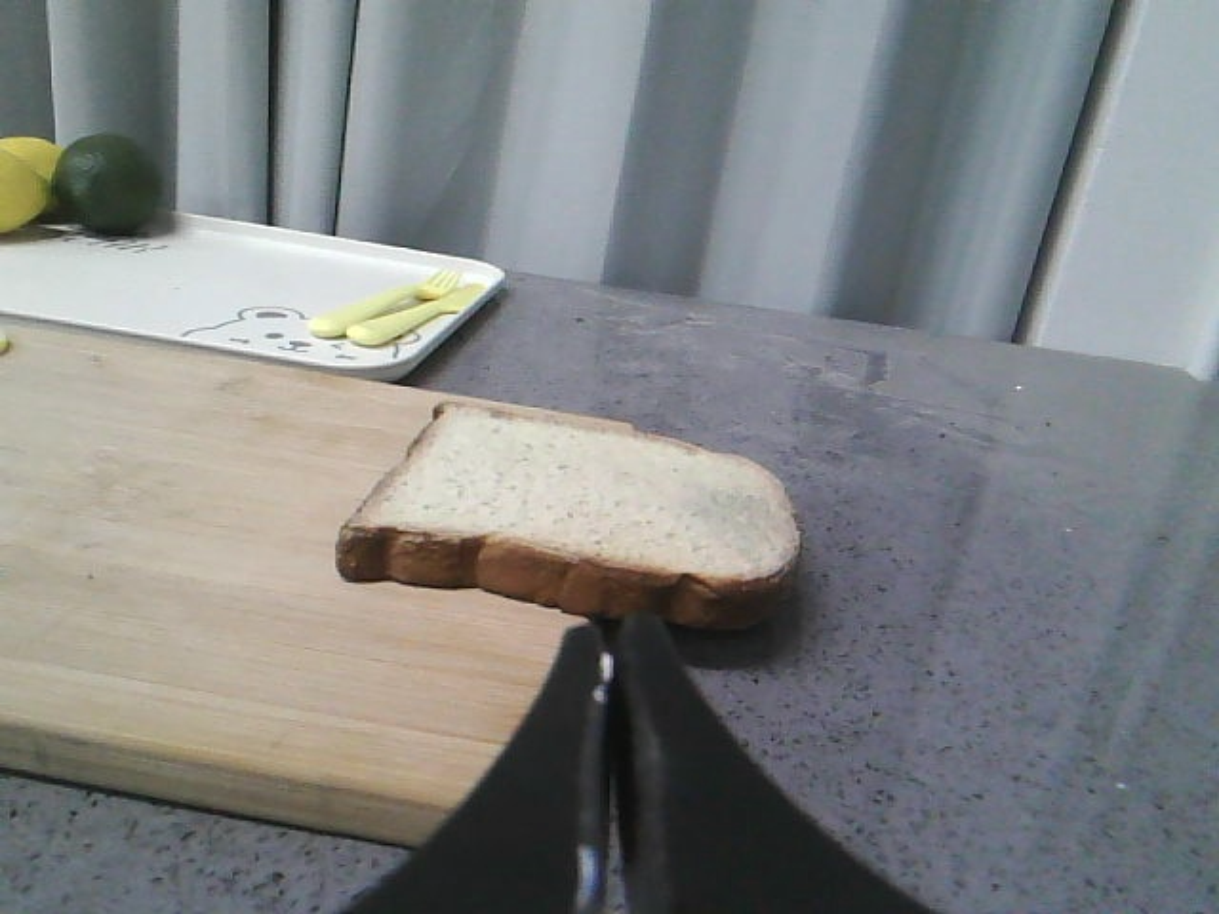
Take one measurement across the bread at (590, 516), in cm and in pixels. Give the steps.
True span ≈ 13.5 cm
Endpoints: (379, 485), (797, 548)
Span in pixels = √((797 - 379)² + (548 - 485)²) = 423 px
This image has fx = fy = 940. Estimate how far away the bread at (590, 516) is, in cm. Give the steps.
Distance from the camera = focal length × true span / span in pixels = 940 × 13.5 / 423 = 30.0 cm
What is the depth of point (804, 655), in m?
0.301
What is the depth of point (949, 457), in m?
0.483
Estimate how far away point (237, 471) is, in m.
0.332
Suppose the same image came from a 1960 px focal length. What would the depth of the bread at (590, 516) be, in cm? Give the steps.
Distance from the camera = focal length × true span / span in pixels = 1960 × 13.5 / 423 = 62.6 cm
